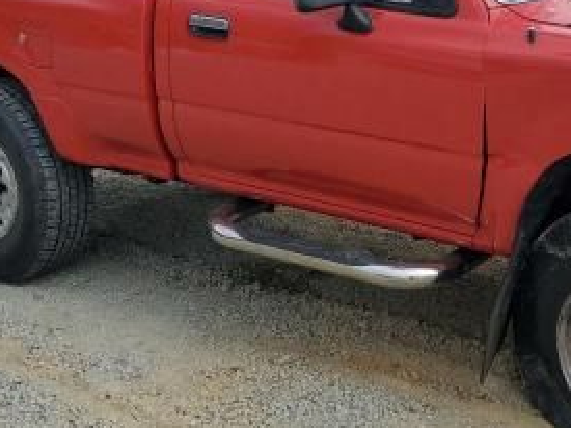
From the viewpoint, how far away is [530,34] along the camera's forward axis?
3561 millimetres

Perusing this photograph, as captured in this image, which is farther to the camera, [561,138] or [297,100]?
[297,100]

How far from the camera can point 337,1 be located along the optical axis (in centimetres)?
371

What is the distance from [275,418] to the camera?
4.16m

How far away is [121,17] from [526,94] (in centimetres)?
186

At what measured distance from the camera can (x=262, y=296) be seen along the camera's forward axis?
17.5 feet

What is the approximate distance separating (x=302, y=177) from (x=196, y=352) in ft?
2.91

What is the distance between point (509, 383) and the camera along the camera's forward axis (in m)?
4.31

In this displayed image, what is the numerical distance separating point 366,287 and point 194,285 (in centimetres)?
82

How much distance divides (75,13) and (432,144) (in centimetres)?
181

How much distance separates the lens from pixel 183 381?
14.7ft

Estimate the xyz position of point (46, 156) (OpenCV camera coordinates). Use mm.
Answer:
(-1059, -262, 5278)

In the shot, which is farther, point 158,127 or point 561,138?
point 158,127

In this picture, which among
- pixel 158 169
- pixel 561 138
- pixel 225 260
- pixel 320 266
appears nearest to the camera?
pixel 561 138

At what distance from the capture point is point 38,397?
439 cm

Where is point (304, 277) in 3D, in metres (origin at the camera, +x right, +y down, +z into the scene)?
(0.09, 0.30, 5.53)

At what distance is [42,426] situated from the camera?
4.16 metres

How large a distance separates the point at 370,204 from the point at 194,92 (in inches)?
34.2

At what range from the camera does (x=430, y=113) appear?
3.82 m

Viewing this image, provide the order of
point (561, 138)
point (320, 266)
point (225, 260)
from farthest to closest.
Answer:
point (225, 260), point (320, 266), point (561, 138)

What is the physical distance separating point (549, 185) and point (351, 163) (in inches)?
30.8

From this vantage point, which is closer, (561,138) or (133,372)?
(561,138)

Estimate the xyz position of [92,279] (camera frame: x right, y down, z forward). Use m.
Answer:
(-0.91, 0.30, 5.64)
